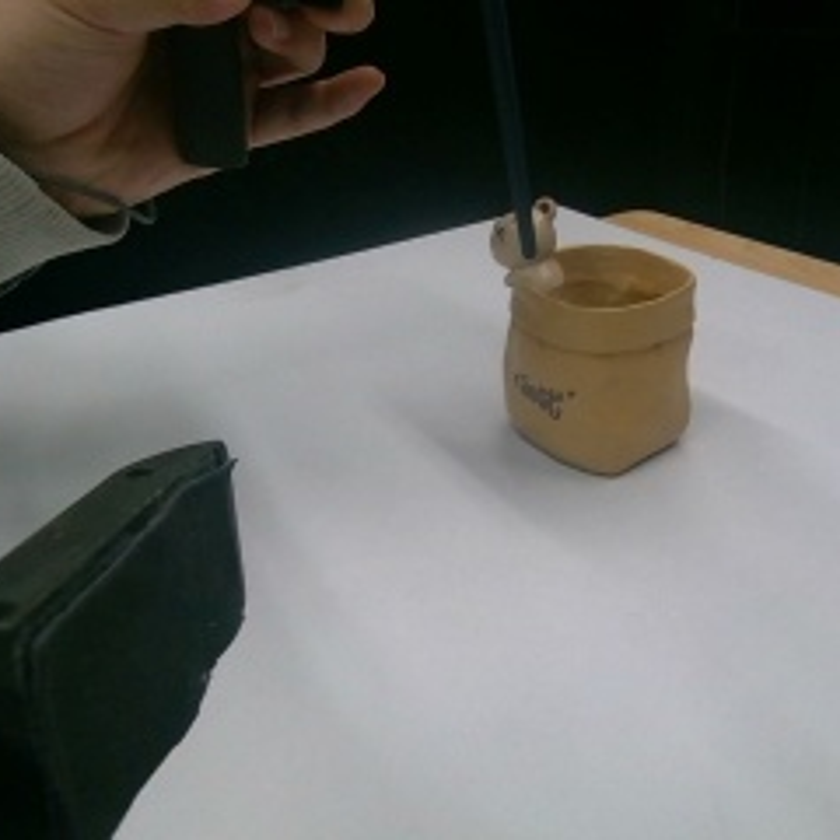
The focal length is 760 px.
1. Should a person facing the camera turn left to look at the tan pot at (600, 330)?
yes
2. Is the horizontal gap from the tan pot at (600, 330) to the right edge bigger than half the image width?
no
